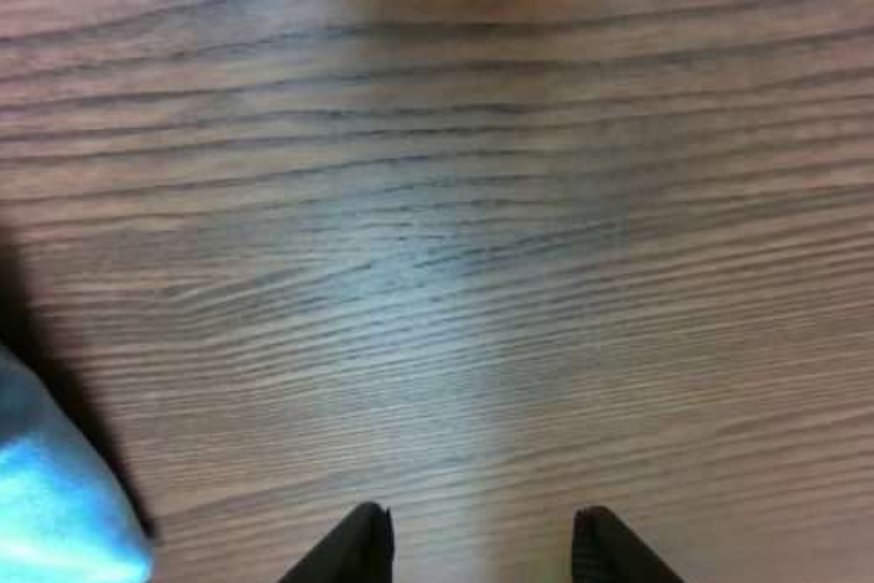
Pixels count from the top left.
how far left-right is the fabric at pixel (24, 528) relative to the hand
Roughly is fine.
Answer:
15 cm to the left
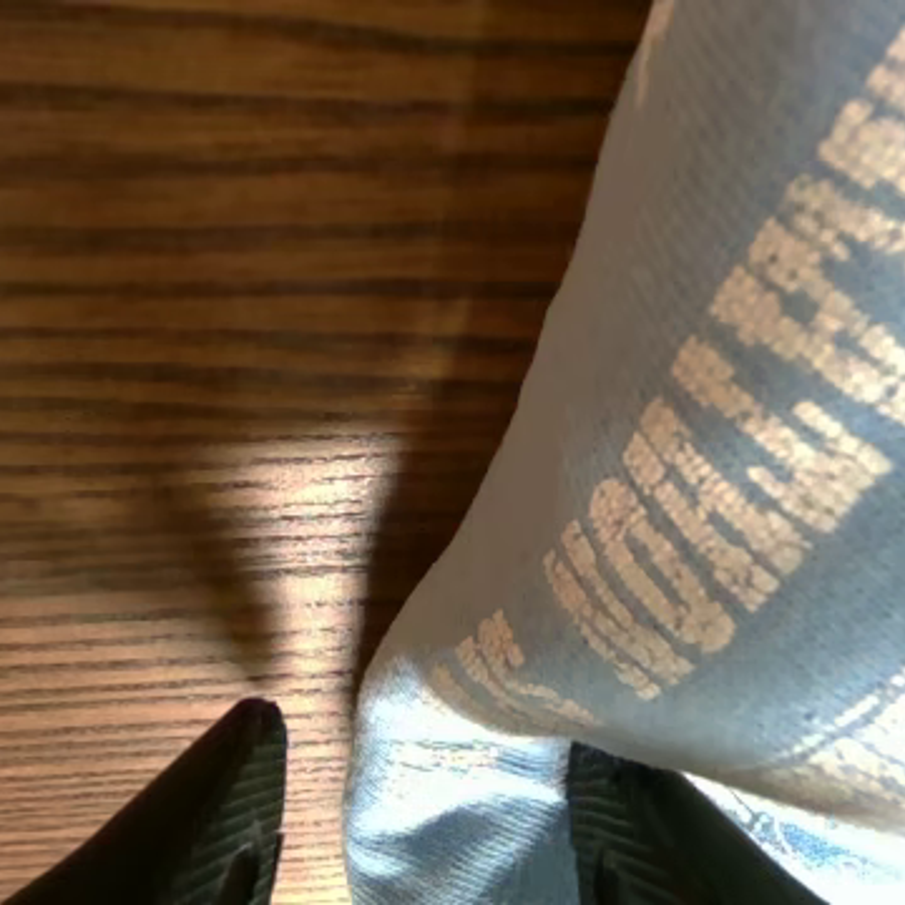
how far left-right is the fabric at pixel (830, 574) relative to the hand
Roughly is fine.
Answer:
4 cm to the right
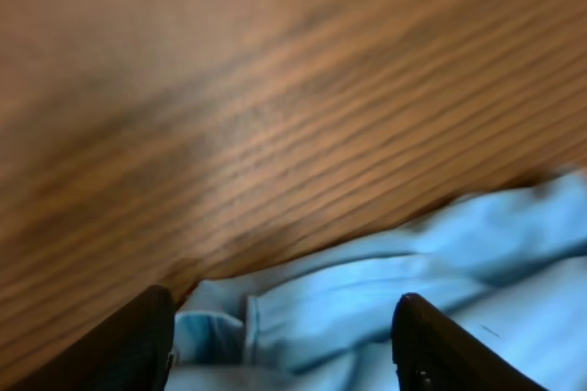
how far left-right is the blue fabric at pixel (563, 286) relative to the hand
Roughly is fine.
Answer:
15 cm to the right
